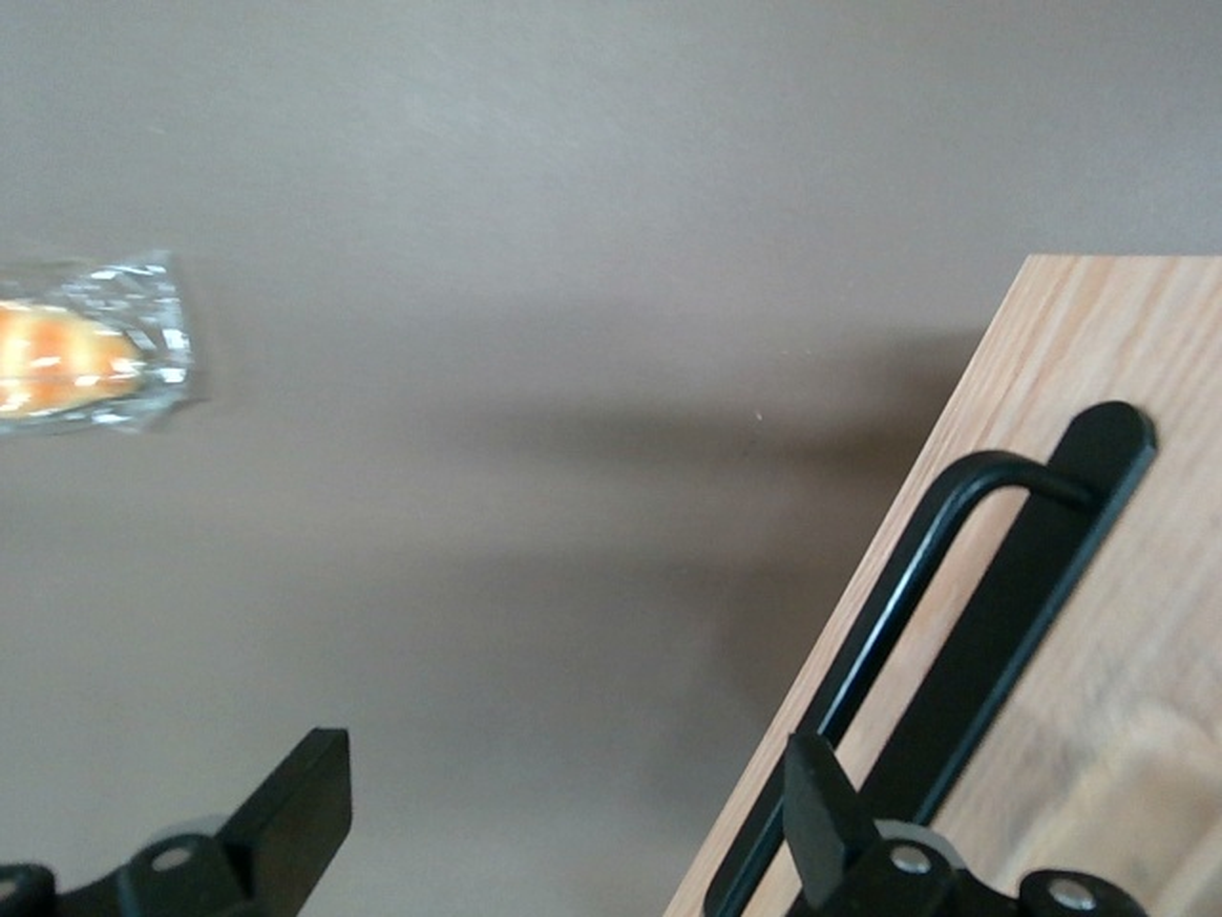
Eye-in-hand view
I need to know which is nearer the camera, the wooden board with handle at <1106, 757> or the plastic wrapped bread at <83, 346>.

the wooden board with handle

